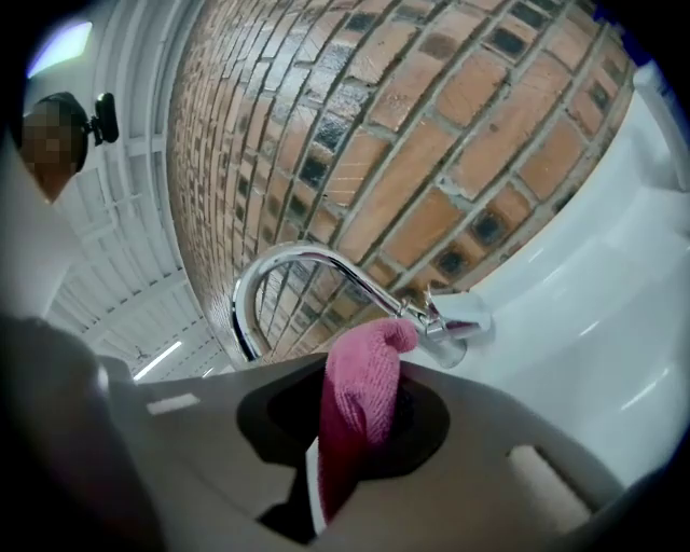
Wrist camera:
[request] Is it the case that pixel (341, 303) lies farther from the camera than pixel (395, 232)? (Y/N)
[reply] Y
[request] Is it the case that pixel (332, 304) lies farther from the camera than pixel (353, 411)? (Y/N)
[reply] Y
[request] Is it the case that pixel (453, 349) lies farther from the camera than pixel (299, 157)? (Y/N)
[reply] N
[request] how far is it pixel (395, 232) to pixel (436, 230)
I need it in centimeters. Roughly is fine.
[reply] 5 cm
